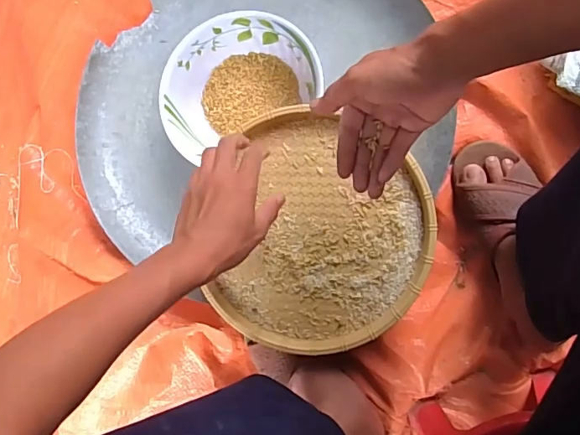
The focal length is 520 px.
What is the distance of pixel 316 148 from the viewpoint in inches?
22.19

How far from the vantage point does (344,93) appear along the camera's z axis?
395 mm

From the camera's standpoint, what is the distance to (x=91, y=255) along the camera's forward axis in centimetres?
66.8

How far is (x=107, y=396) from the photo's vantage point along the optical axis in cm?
66.2

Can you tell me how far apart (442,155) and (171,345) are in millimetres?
418

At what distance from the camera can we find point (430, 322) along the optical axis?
61.5 cm

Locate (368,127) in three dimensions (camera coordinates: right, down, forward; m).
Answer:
(0.069, -0.077, 0.439)

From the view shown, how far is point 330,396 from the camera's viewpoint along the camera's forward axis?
57.1 centimetres

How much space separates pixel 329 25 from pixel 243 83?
13.8 centimetres

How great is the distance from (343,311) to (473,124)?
0.277 meters

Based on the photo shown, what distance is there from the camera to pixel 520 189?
565 millimetres

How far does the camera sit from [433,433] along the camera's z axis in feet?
1.841

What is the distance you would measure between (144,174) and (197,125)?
0.107 metres

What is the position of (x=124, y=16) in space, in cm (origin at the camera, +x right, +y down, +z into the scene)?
(-23.6, -29.6, 68.5)

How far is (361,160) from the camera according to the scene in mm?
444

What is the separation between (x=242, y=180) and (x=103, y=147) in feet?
0.951

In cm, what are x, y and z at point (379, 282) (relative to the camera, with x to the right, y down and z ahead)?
(10.1, 7.2, 56.9)
